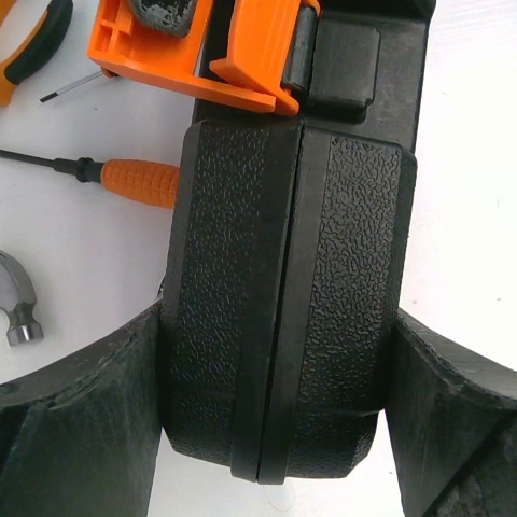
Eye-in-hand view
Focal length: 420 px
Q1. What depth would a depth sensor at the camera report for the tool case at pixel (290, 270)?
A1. 4.3 inches

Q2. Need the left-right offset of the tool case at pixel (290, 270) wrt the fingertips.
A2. Right by 0.2 inches

